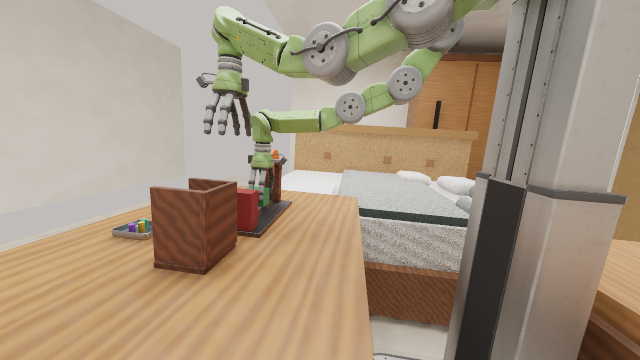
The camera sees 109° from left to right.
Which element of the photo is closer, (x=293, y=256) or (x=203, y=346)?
(x=203, y=346)

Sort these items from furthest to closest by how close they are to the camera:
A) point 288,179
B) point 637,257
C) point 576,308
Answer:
1. point 288,179
2. point 637,257
3. point 576,308

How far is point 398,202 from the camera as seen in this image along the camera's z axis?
1593 millimetres

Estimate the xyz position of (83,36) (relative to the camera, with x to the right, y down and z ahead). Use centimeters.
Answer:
(-331.1, -200.9, 325.7)

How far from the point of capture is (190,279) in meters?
0.490

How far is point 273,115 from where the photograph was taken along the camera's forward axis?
79.5cm

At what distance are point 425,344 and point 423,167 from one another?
2.201 meters

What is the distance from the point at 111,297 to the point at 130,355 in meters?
0.162

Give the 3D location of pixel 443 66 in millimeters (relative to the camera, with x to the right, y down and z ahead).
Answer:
(1917, -1762, 3613)

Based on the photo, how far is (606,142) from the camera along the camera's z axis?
406mm

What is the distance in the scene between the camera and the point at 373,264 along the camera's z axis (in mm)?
1393

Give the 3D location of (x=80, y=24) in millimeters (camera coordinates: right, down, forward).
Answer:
(-3304, -2145, 3211)

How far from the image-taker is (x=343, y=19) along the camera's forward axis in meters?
3.354

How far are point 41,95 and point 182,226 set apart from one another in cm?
410.8

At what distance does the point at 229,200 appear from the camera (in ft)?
1.893

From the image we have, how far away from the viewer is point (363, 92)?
72.3cm

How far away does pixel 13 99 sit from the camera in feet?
8.672

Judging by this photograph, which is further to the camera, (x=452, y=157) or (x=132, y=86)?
(x=132, y=86)

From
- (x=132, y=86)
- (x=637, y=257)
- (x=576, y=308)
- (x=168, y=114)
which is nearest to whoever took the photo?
(x=576, y=308)

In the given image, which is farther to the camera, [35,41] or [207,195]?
[35,41]

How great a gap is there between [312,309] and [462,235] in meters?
1.217

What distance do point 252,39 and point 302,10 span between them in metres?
3.340

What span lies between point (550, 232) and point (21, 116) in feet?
15.124
